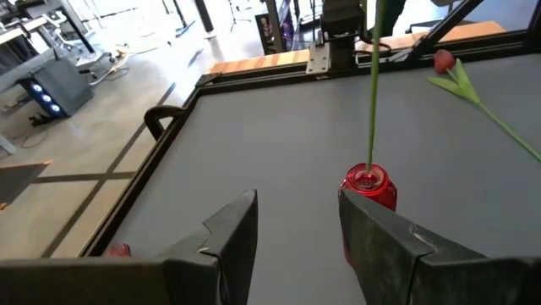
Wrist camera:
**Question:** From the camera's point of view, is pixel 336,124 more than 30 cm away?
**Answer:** Yes

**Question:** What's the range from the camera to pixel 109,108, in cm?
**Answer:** 282.9 cm

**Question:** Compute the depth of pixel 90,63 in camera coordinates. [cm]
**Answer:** 354.6 cm

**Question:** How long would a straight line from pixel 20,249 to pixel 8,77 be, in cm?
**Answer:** 184.3 cm

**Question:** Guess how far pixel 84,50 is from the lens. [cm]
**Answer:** 389.9 cm

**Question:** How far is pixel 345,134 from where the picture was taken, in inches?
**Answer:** 18.9 in

